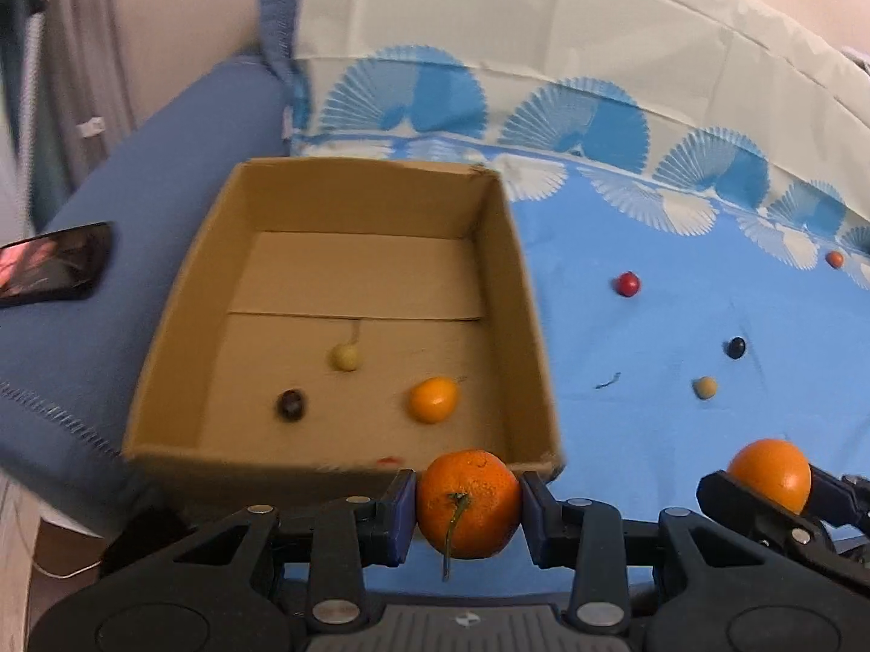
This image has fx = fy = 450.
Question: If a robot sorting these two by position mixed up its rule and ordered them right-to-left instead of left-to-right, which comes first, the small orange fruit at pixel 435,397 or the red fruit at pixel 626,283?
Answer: the red fruit

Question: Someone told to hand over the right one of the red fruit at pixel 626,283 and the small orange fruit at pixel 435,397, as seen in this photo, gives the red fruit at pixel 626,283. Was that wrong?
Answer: no

